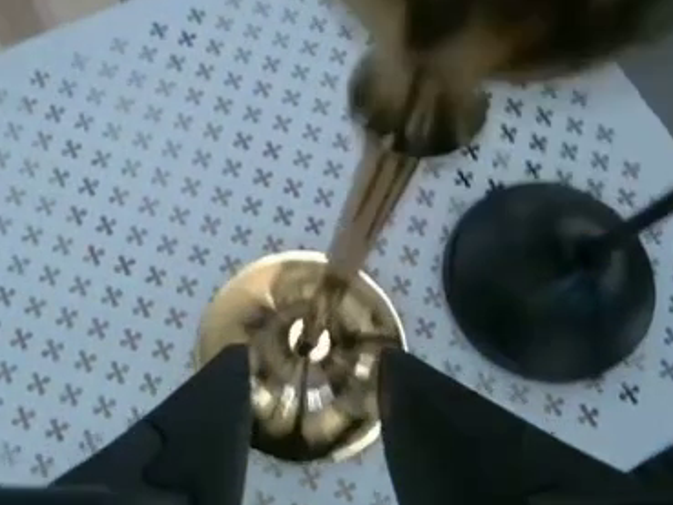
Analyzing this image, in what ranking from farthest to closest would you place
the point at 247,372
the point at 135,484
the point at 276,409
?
the point at 276,409 > the point at 247,372 > the point at 135,484

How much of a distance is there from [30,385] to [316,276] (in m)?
0.098

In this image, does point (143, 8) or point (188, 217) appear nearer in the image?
point (188, 217)

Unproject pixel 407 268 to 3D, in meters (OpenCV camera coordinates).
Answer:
(0.023, 0.006, 0.206)

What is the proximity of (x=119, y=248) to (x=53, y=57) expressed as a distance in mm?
80

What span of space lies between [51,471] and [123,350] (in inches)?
1.65

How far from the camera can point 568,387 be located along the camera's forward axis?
0.201 meters

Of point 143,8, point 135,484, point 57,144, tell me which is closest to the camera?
point 135,484

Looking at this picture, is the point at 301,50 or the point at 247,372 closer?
the point at 247,372

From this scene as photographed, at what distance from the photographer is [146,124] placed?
0.209m

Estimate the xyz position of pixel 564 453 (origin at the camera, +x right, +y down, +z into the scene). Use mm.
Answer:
(25, 22, 68)

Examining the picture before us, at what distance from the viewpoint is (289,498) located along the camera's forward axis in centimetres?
17.8

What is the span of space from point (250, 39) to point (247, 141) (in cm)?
4.3

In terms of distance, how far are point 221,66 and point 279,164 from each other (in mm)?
46

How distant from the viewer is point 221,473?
0.071 meters

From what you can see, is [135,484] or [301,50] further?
[301,50]

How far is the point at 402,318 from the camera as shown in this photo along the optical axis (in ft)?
0.658

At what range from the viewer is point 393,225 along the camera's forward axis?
0.691ft

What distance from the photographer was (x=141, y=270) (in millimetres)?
193

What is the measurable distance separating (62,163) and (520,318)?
0.527 ft

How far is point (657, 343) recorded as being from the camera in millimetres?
210

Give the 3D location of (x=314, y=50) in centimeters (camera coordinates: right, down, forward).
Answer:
(-0.9, -7.7, 22.8)

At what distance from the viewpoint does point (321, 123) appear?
0.219 m
